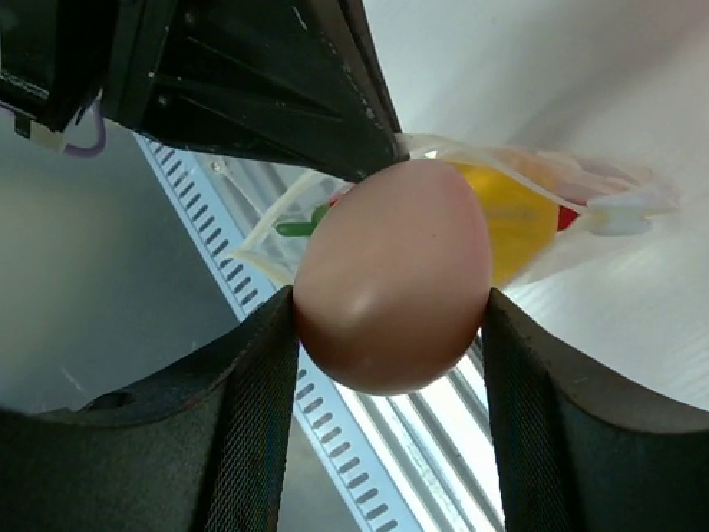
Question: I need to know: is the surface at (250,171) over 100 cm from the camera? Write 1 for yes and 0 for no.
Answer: 0

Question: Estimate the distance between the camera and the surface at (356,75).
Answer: Approximately 15.0 cm.

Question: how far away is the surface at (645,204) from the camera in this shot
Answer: Approximately 27.6 cm.

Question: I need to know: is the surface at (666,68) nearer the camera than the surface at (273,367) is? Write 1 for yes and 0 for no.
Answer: 0

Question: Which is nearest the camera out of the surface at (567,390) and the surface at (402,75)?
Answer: The surface at (567,390).

